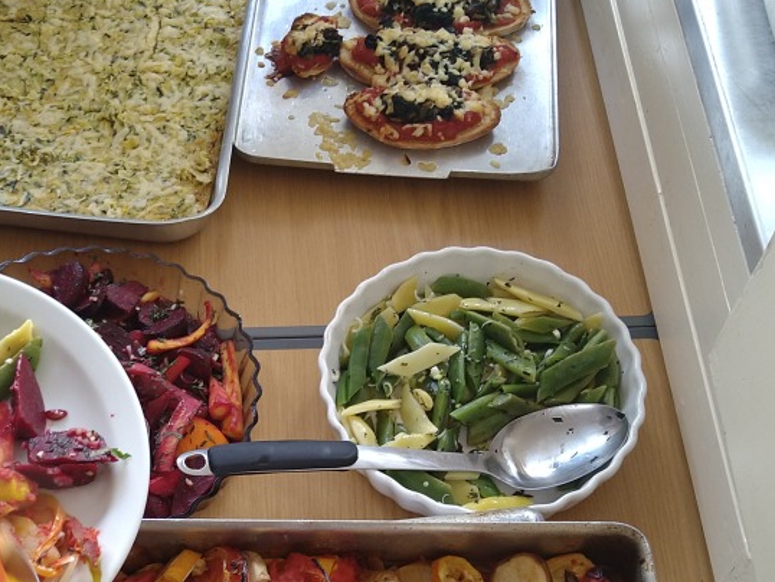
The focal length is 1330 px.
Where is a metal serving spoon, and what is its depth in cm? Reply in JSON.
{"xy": [504, 458], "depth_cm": 93.1}
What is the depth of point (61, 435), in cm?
84.6
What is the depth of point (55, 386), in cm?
88.2
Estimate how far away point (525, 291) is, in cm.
100.6
